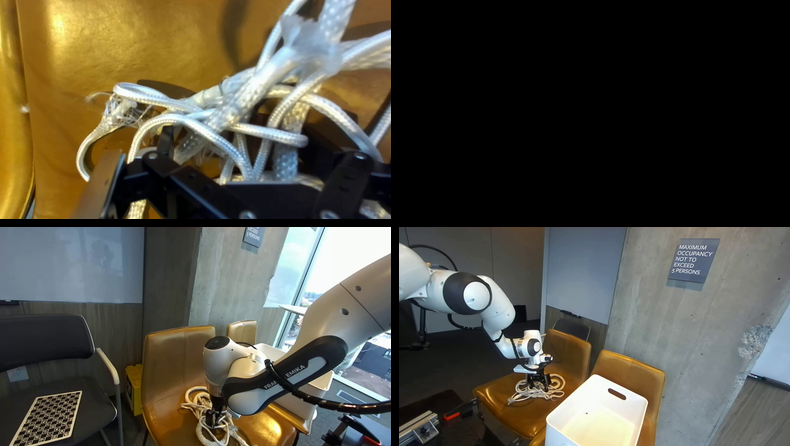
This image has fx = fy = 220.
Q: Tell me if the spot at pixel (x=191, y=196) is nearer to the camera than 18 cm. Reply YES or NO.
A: YES
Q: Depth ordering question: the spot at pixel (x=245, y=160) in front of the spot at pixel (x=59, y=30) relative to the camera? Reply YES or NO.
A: YES
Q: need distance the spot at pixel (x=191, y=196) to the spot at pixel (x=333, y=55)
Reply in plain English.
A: The vector from the spot at pixel (x=191, y=196) to the spot at pixel (x=333, y=55) has a length of 10.7 cm.
